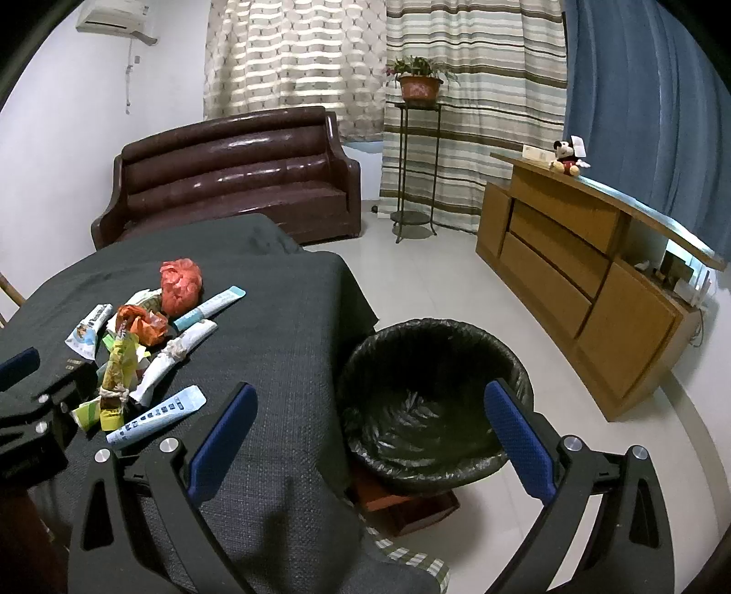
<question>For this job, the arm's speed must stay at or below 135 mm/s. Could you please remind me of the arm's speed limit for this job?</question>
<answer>The arm's speed limit is 135 mm/s.</answer>
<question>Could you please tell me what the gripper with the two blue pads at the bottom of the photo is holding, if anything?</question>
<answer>Nothing, it is empty</answer>
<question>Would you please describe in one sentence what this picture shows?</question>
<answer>A robot gripper with blue pads is in a room with a pile of colourful wrappers and packets on a dark cloth, a round black-lined bin beside it, and a brown sofa, curtains and a wooden counter in the background.</answer>
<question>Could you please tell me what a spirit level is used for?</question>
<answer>Checking whether a surface is level</answer>
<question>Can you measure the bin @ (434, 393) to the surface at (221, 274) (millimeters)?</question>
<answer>355</answer>
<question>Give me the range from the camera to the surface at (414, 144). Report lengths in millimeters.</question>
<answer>1750</answer>
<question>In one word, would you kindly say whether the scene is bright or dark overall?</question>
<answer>Bright</answer>
